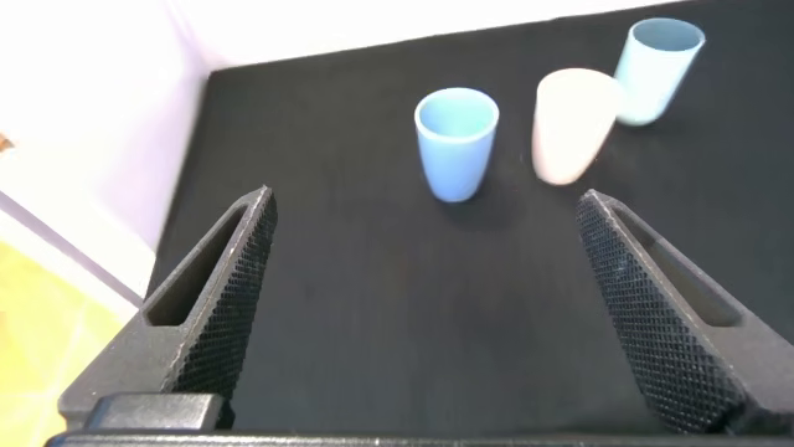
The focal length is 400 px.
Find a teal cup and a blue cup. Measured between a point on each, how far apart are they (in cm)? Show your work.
Teal cup: pixel (655, 68), depth ~ 41.5 cm
Blue cup: pixel (455, 142), depth ~ 35.9 cm
Difference across the image ~ 23.6 cm
Depth difference = 41.5 - 35.9 = 5.6 cm
Distance = sqrt(difference across the image**2 + depth difference**2) = sqrt(23.6**2 + 5.6**2) = 24.3 cm
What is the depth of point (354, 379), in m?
0.34
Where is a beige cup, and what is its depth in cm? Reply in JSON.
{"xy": [571, 126], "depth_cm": 38.5}
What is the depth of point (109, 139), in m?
0.43
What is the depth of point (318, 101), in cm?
60.1
